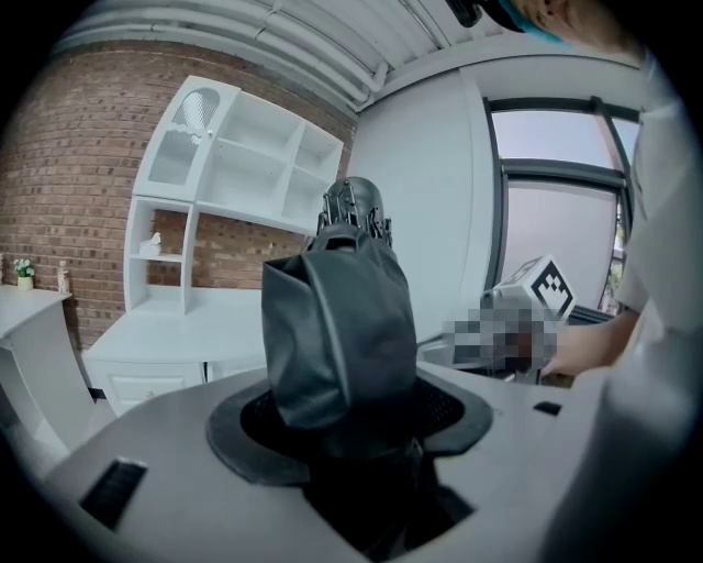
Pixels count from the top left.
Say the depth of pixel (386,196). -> I'd estimate 113 centimeters.
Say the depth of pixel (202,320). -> I'd estimate 60 centimeters.
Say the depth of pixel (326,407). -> I'd estimate 5 centimeters.
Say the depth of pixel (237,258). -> I'd estimate 98 centimeters.
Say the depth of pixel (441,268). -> I'd estimate 83 centimeters.
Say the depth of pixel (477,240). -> I'd estimate 69 centimeters.
